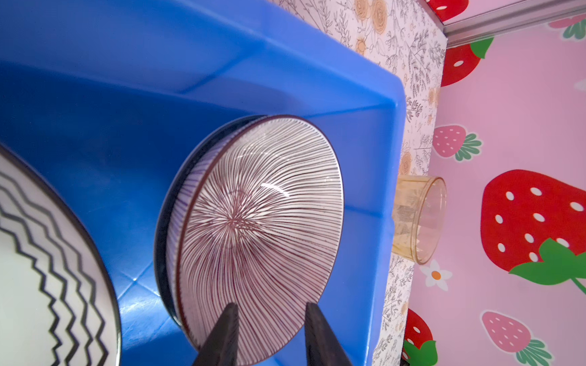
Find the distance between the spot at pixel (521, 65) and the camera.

447 millimeters.

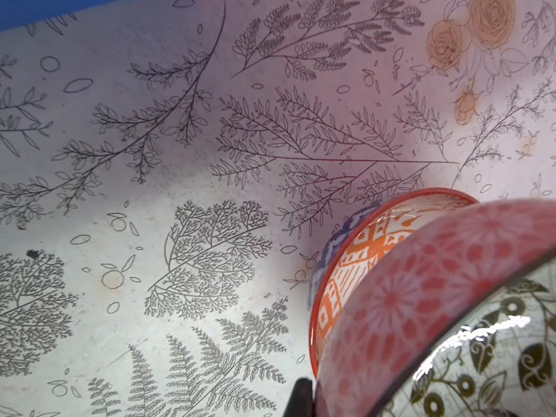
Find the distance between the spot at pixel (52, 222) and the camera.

163 millimeters.

